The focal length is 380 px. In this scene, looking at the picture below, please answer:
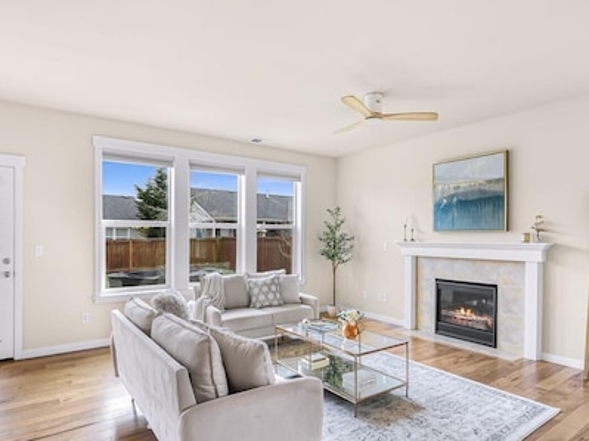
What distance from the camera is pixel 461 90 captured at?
3.60 meters

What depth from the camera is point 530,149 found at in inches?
161

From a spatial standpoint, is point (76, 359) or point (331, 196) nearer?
point (76, 359)

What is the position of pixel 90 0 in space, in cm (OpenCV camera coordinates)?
(-119, -128, 227)

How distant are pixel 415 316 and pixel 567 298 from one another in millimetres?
1821

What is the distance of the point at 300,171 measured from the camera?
611 cm

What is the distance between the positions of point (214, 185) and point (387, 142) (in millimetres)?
2572

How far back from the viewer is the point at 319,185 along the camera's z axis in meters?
6.38

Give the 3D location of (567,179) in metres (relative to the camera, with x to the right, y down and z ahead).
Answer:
(2.76, -0.41, 3.82)

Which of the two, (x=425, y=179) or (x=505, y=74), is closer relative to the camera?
(x=505, y=74)

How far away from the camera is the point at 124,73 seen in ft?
10.6

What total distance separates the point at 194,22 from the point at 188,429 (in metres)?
2.37

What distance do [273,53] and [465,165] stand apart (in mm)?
2921

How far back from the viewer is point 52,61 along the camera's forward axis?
3025 millimetres

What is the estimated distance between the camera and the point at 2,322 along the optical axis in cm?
384

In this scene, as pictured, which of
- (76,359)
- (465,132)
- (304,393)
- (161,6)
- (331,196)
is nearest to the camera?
(304,393)

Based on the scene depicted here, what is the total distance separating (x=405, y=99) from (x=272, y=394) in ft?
10.2

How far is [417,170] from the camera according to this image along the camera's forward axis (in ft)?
17.3

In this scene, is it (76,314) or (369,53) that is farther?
(76,314)

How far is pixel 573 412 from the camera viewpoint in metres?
2.73

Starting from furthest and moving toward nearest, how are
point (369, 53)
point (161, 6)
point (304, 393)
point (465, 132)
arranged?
1. point (465, 132)
2. point (369, 53)
3. point (161, 6)
4. point (304, 393)

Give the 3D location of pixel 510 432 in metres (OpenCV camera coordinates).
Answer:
(1.42, 1.40, 2.42)

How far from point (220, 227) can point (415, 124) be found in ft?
9.60
